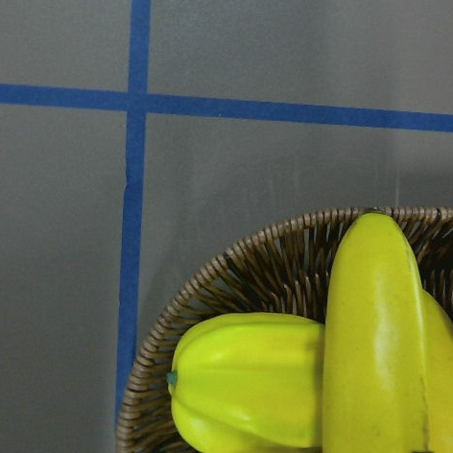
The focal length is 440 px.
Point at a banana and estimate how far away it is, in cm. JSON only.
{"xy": [375, 400], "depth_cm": 15.2}
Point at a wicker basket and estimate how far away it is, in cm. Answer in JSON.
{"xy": [274, 271], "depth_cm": 22.4}
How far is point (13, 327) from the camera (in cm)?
23.3
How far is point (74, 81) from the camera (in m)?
0.230
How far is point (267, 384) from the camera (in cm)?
17.6
